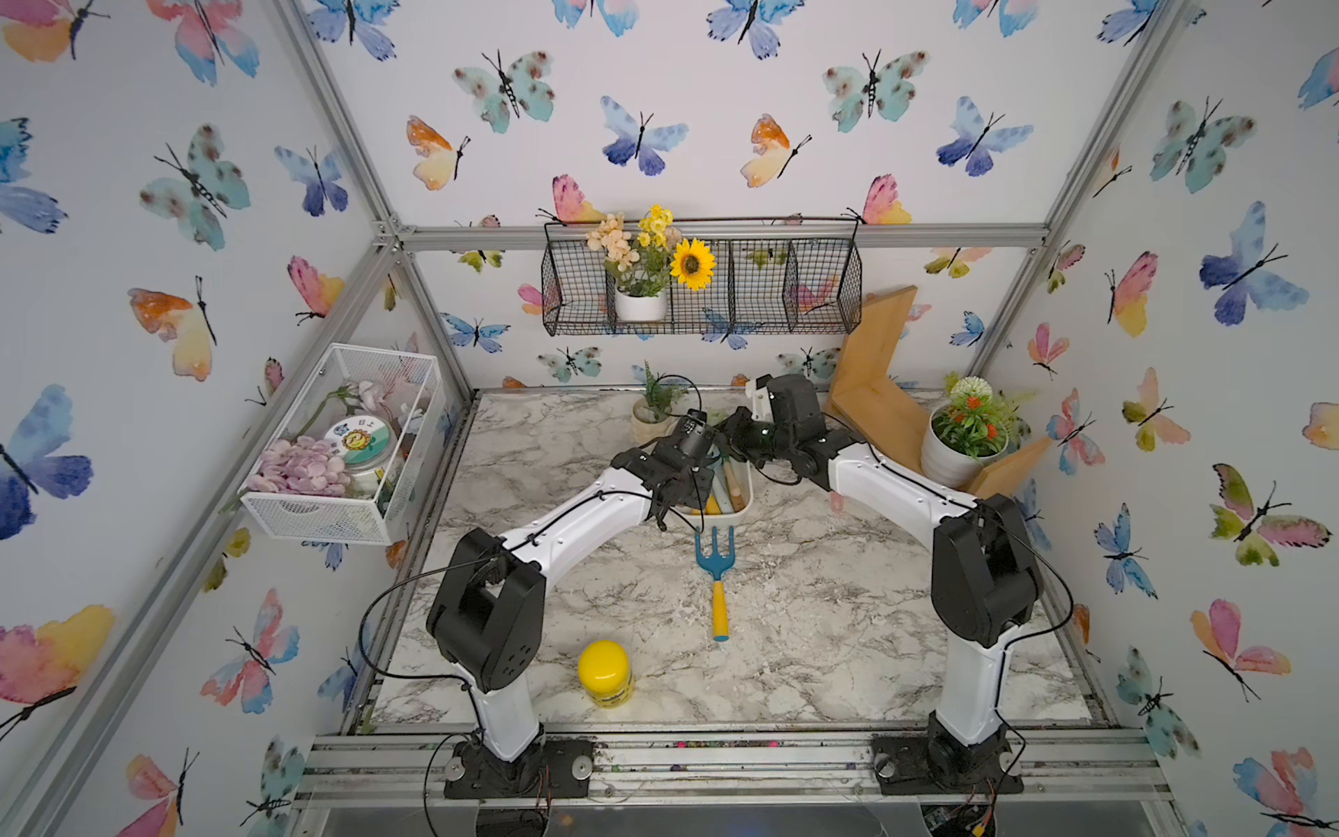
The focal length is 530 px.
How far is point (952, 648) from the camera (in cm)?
59.1
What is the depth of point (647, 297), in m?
0.903
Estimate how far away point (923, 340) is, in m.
1.150
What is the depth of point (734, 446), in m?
0.807
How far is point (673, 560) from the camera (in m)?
0.964
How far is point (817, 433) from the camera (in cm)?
74.3
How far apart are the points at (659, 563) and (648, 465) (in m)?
0.375
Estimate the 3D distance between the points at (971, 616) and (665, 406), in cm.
72.3
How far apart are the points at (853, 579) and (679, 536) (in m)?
0.326
